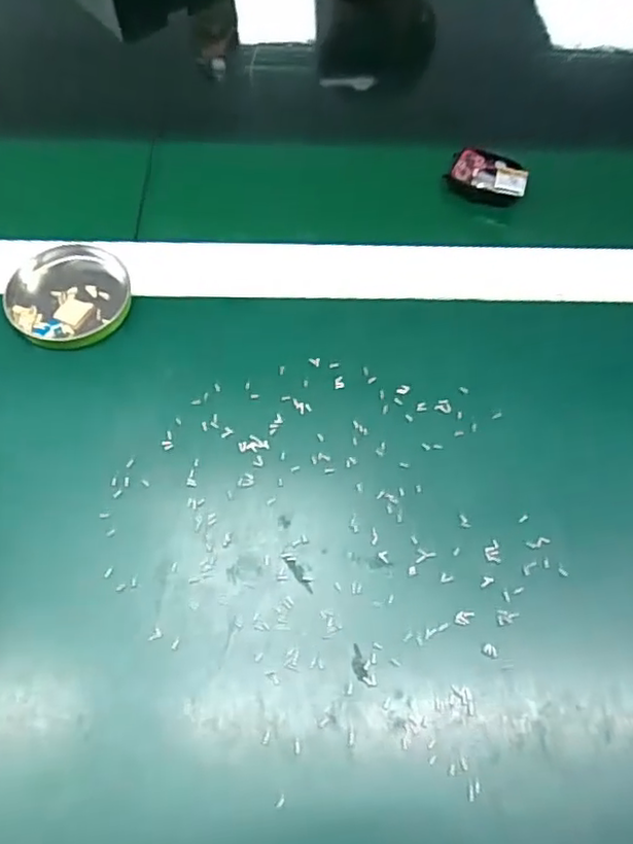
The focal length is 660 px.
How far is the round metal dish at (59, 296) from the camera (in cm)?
36.6
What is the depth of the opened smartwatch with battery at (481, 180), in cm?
43.3
